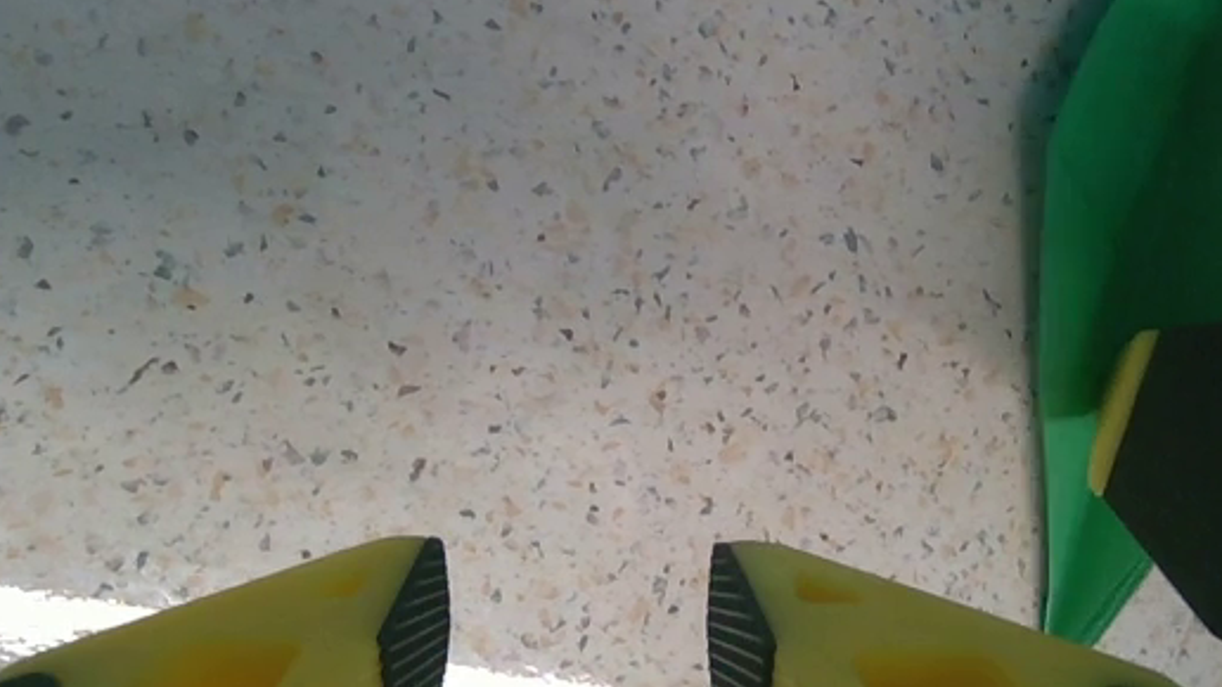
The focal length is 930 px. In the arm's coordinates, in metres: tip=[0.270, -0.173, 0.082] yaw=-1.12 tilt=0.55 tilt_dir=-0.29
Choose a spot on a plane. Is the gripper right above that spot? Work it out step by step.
Plane: at (1182, 105)
Going straight down, the gripper lands at: (421, 410)
Error right in the image ≈ 0.172 m
Error up in the image ≈ 0.057 m
Image right, in the arm's axes = (cos(yaw), sin(yaw)) = (cos(-1.12), sin(-1.12)) = (0.436, -0.900)
Image up, in the arm's axes = (-sin(yaw), cos(yaw)) = (0.900, 0.436)
Move = error right · image right + error up · image up = 0.172 · (0.436, -0.900) + 0.057 · (0.900, 0.436) = (0.126, -0.130) m
Target = tip + move = (0.270, -0.173) + (0.126, -0.130) = (0.396, -0.303) m
Length of the move = √(0.126² + (-0.130)²) = 0.181 m
Lined up (within 0.02 m)? 0.181 ≥ 0.02, so no
